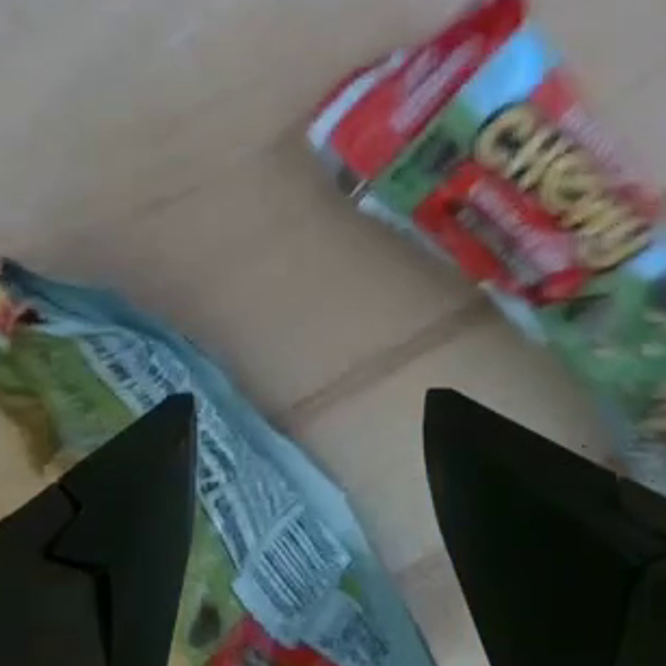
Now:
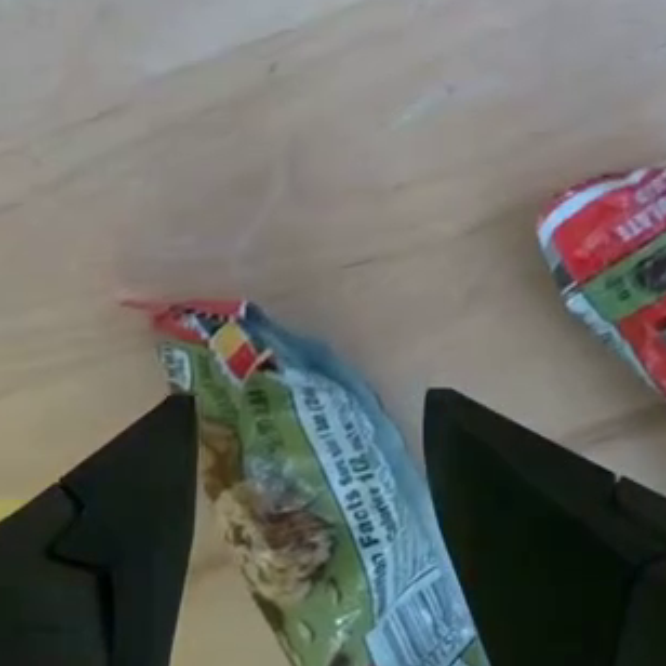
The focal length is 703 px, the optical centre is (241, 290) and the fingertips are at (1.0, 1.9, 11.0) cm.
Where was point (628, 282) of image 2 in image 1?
[410, 172]
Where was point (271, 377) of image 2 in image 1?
[44, 331]
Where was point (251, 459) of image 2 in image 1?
[65, 425]
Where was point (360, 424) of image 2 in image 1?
[168, 368]
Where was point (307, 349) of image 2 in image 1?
[98, 301]
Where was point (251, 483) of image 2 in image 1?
[70, 450]
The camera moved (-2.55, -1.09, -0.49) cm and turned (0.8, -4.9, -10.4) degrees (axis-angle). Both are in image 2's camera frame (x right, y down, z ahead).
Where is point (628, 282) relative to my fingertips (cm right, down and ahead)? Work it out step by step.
Match in image 1: (410, 172)
Lens distortion: small
Corrected for the turn = (410, 172) rotated by (-0.8, 4.9, 10.4) degrees = (493, 218)
Shift in x = 493 - 628 = -135 px
Pixels from centre = 493 - 241 = 252 px
Depth = (focal length * move right - pixels from centre * move ahead) / shift = (703 * (-2.55) - 252 * (-0.49)) / (-135) = (-1792.65 - (-123.48)) / (-135) = -1669.17 / (-135) = 12.4 cm
Right of the camera = (x - centre x) * depth / focal length = (628 - 241) * 12.4 / 703 = 6.8 cm
Down from the camera = (y - centre y) * depth / focal length = (282 - 290) * 12.4 / 703 = -0.1 cm
From the fingertips = (right, down, depth) - fingertips = (6.8, -0.1, 12.4) - (1.0, 1.9, 11.0) = (5.8, -2.0, 1.4) cm
Between the fingers? no
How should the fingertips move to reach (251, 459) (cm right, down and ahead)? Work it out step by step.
Match in image 1: (65, 425)
Lens distortion: small
Corrected for the turn = (65, 425) rotated by (-0.8, 4.9, 10.4) degrees = (105, 404)
Shift in x = 105 - 251 = -146 px
Pixels from centre = 105 - 241 = -136 px
Depth = (focal length * move right - pixels from centre * move ahead) / shift = (703 * (-2.55) - (-136) * (-0.49)) / (-146) = (-1792.65 - 66.64) / (-146) = -1859.29 / (-146) = 12.7 cm
Right of the camera = (x - centre x) * depth / focal length = (251 - 241) * 12.7 / 703 = 0.2 cm
Down from the camera = (y - centre y) * depth / focal length = (459 - 290) * 12.7 / 703 = 3.1 cm
From the fingertips = (right, down, depth) - fingertips = (0.2, 3.1, 12.7) - (1.0, 1.9, 11.0) = (-0.8, 1.2, 1.7) cm
Between the fingers? maybe
